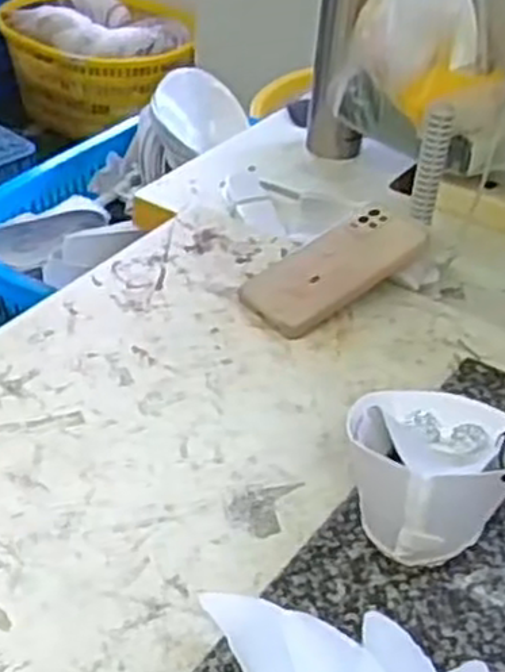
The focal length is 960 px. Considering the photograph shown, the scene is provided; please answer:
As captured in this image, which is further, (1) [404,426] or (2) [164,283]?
(2) [164,283]

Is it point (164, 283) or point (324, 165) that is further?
point (324, 165)

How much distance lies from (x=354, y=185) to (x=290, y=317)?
0.37 metres

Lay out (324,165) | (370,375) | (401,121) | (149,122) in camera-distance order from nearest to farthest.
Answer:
(370,375), (401,121), (324,165), (149,122)

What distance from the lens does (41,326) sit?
783mm

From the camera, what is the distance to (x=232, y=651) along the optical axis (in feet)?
1.72

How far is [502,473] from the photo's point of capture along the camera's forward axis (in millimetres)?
588

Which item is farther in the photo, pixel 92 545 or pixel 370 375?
pixel 370 375

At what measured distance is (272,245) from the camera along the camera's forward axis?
0.91 m

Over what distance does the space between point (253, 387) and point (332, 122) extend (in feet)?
1.58

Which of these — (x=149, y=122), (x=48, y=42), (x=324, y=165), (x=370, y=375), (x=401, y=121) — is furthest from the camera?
(x=48, y=42)

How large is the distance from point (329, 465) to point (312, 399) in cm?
7.0

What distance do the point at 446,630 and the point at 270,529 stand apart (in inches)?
5.24

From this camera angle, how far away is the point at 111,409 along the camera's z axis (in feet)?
2.32

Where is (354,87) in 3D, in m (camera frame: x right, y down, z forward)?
(0.102, -0.249, 0.988)

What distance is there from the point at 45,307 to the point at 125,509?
24.0 cm

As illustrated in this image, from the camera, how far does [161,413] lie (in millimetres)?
707

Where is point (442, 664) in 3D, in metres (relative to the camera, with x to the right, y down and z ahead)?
(0.107, 0.186, 0.530)

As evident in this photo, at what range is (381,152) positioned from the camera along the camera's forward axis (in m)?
1.13

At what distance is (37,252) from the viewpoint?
4.204ft

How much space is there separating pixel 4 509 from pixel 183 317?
250 millimetres

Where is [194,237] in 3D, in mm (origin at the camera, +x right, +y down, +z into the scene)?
(-55, -92, 907)

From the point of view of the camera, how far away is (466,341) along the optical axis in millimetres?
808
